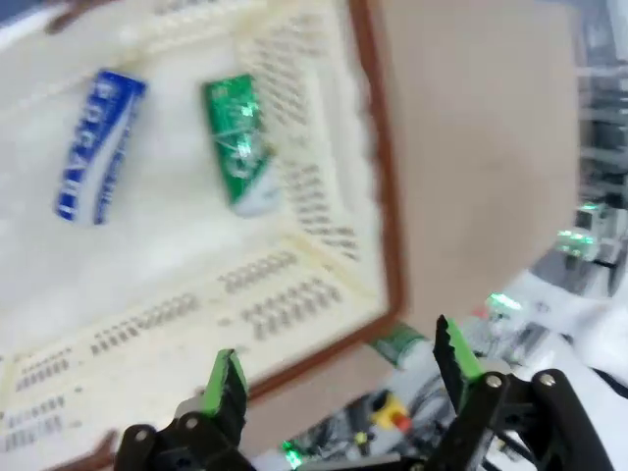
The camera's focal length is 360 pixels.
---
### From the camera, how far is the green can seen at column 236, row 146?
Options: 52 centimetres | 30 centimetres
30 centimetres

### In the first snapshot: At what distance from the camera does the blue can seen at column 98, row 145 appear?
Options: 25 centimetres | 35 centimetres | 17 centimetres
25 centimetres

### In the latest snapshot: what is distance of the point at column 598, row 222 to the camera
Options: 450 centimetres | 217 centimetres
217 centimetres

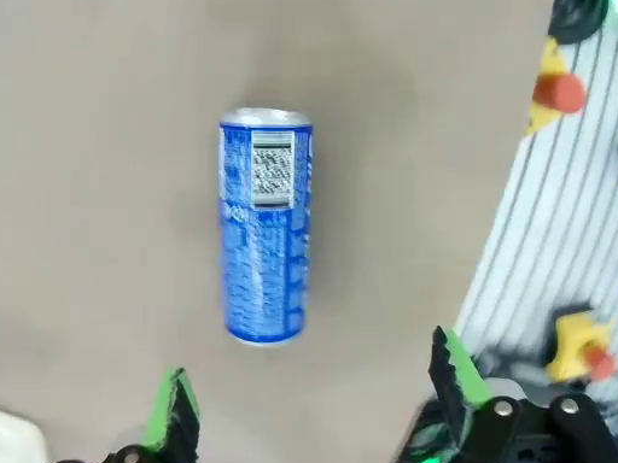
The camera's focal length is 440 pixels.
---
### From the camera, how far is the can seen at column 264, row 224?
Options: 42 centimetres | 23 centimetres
23 centimetres

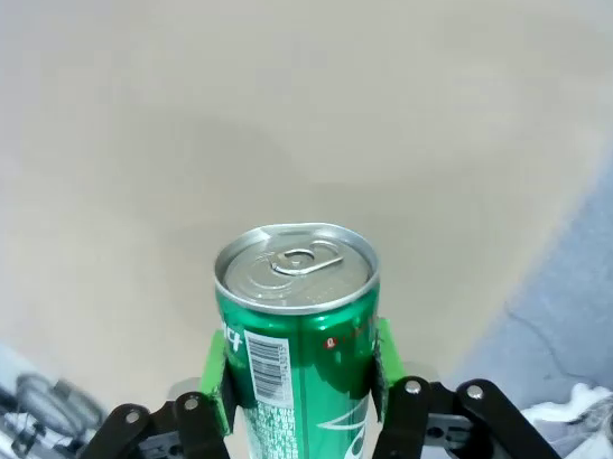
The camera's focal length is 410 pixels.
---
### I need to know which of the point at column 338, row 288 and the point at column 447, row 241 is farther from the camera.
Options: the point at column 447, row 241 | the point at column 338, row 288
the point at column 447, row 241

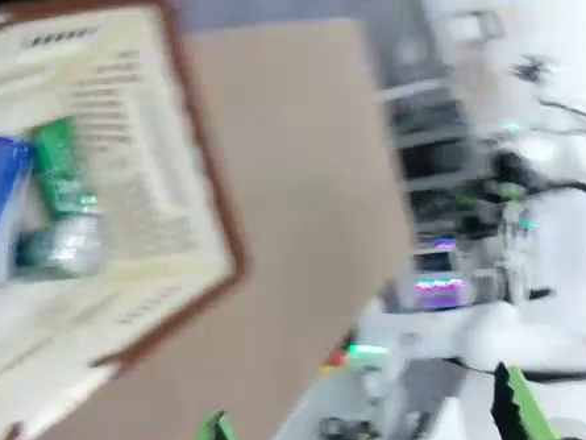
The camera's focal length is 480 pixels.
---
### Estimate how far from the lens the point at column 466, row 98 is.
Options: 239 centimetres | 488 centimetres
239 centimetres

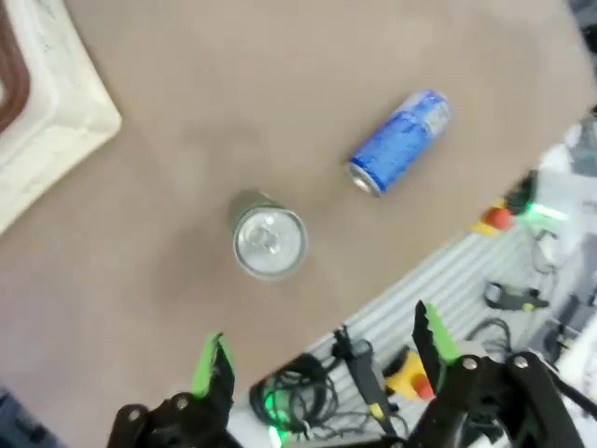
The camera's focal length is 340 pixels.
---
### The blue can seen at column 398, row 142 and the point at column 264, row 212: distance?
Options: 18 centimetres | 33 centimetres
18 centimetres

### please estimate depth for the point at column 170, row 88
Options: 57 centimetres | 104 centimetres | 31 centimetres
31 centimetres

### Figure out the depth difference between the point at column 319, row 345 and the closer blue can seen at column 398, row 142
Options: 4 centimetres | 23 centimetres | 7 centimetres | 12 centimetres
23 centimetres

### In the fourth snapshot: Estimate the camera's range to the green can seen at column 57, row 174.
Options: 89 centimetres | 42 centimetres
42 centimetres

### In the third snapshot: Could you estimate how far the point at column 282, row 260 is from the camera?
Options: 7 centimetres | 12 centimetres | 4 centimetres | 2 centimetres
12 centimetres

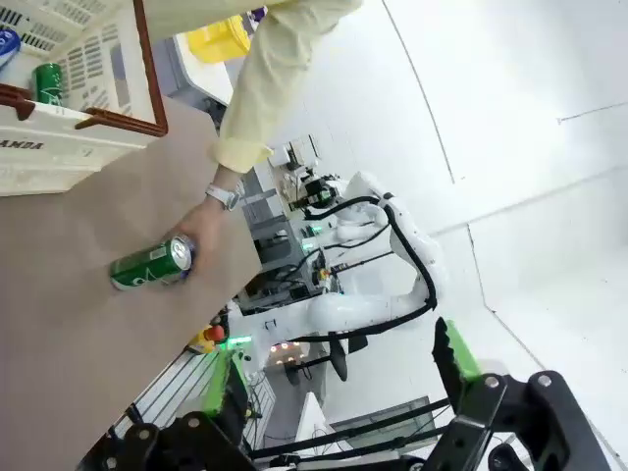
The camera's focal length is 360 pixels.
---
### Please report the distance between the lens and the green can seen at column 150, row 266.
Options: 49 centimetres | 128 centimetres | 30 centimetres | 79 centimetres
49 centimetres

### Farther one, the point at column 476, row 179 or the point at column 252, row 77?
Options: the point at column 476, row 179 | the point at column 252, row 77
the point at column 476, row 179

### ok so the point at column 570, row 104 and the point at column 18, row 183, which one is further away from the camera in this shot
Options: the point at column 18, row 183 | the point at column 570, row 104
the point at column 570, row 104

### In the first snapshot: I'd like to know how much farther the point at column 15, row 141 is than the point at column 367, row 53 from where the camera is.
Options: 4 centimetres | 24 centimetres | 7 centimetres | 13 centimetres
7 centimetres

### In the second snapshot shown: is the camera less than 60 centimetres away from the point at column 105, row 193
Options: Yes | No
Yes

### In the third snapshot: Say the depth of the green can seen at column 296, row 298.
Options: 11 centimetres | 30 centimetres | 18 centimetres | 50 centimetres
11 centimetres

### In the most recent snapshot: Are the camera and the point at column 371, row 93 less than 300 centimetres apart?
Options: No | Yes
No

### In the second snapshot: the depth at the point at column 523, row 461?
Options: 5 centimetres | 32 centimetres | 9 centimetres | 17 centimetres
9 centimetres

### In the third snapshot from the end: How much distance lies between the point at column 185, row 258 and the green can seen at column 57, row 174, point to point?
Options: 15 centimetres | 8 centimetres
15 centimetres

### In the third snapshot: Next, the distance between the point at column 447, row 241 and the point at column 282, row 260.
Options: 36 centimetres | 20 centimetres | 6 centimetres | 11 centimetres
11 centimetres

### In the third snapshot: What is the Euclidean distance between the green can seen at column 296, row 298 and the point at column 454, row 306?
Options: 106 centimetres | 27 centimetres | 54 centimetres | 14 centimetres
14 centimetres

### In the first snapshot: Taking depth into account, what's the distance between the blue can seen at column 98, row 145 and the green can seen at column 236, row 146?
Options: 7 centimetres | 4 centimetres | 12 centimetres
12 centimetres

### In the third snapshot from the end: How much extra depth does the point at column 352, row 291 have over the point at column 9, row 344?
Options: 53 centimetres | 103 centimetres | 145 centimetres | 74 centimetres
53 centimetres

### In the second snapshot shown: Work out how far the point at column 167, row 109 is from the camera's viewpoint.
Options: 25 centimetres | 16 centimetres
25 centimetres

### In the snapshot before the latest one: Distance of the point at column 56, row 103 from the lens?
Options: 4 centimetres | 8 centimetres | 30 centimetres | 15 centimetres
15 centimetres

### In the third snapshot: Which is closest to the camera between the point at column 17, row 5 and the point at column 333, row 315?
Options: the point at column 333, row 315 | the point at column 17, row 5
the point at column 333, row 315

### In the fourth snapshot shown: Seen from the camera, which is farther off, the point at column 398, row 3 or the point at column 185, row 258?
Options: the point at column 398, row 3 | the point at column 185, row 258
the point at column 398, row 3

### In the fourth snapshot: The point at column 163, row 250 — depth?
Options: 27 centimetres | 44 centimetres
44 centimetres

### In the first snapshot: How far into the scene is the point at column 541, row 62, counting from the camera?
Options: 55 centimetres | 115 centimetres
55 centimetres

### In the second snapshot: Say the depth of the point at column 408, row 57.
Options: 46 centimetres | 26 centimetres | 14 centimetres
26 centimetres

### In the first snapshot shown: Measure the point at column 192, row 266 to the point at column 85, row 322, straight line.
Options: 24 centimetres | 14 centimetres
14 centimetres

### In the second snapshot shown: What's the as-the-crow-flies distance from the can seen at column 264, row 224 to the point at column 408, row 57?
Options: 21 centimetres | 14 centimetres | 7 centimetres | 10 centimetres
14 centimetres

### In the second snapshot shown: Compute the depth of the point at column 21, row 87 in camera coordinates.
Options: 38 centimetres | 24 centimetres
24 centimetres

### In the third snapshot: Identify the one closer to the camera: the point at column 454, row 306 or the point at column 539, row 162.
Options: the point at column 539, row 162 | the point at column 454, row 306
the point at column 539, row 162

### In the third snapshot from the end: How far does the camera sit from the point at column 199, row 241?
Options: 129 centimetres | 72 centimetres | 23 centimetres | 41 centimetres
41 centimetres

